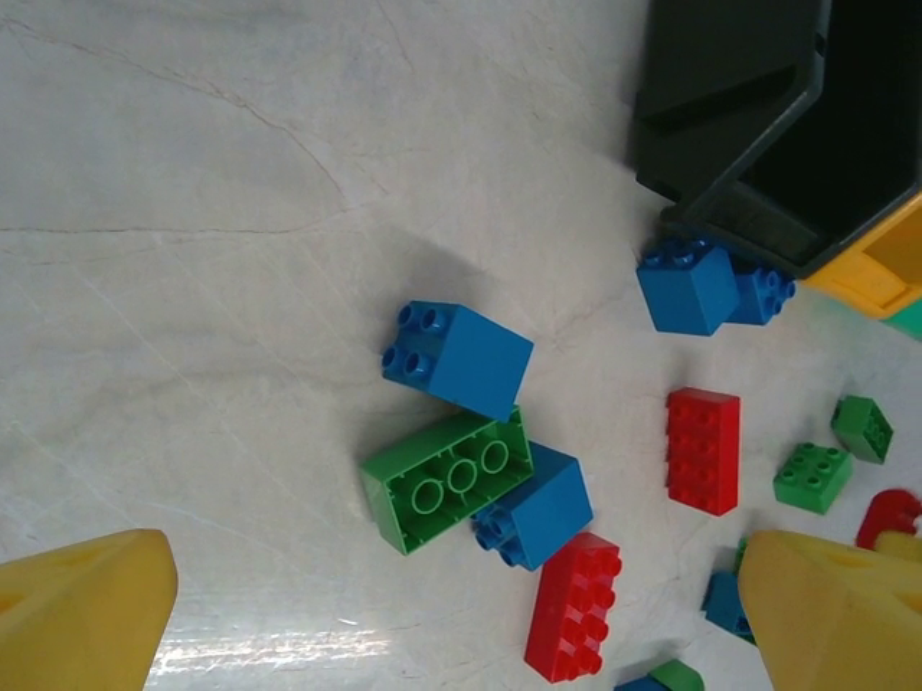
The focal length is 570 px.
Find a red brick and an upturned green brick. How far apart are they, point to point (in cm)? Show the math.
Red brick: pixel (575, 605), depth ≈ 26.2 cm
Upturned green brick: pixel (444, 478), depth ≈ 20.8 cm
Gap in the image plane ≈ 9.4 cm
Depth gap = 26.2 - 20.8 = 5.4 cm
Total distance = sqrt(gap in the image plane^2 + depth gap^2) = sqrt(9.4^2 + 5.4^2) = 10.8 cm
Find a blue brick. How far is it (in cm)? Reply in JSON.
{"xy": [458, 356], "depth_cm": 19.2}
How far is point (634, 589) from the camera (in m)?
0.321
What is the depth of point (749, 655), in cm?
41.3
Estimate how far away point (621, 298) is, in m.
0.285
